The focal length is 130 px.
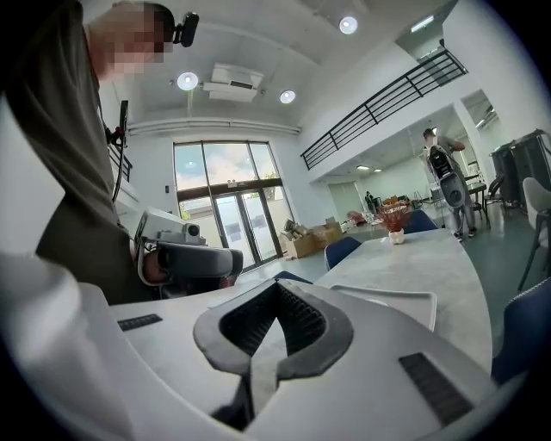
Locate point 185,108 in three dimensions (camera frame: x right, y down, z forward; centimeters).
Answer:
(-294.7, -346.2, 297.2)

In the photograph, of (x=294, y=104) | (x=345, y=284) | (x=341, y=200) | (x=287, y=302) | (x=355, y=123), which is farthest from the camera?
(x=341, y=200)

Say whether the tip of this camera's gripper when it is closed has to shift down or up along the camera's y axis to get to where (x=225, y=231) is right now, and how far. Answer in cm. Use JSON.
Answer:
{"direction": "down", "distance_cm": 39.7}

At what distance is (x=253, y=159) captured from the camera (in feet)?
14.812

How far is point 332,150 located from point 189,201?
16.007 ft

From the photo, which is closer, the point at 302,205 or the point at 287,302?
the point at 287,302

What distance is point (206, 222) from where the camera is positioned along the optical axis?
3.530 meters

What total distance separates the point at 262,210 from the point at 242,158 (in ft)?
6.642

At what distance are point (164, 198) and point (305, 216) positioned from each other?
4258mm

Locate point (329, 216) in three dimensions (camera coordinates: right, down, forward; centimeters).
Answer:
(207.0, 1.7, 495.1)

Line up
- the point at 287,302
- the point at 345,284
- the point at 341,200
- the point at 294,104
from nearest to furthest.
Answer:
the point at 287,302
the point at 345,284
the point at 294,104
the point at 341,200

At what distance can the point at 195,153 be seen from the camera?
143.46 inches

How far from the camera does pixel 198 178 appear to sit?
357.4 cm

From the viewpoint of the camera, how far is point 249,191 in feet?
13.936

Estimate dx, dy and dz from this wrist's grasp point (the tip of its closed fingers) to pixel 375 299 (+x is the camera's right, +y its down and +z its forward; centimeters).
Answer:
(33.2, 22.0, 21.8)

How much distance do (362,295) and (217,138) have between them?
5.169 meters

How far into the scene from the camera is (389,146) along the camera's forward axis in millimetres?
2973

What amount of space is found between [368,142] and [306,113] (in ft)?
9.484

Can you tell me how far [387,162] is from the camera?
4130mm

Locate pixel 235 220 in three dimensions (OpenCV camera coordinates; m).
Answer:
(-1.281, 0.146, 3.926)

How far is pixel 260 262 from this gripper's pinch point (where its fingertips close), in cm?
409.9

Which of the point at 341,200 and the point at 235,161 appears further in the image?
the point at 341,200

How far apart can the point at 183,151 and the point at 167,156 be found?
2.448ft

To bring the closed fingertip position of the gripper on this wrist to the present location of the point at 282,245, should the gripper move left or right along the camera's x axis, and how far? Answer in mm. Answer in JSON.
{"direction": "right", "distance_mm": 196}

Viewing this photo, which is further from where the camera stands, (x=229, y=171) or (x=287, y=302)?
(x=229, y=171)

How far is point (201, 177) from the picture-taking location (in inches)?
142.88

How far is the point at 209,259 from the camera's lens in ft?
0.358
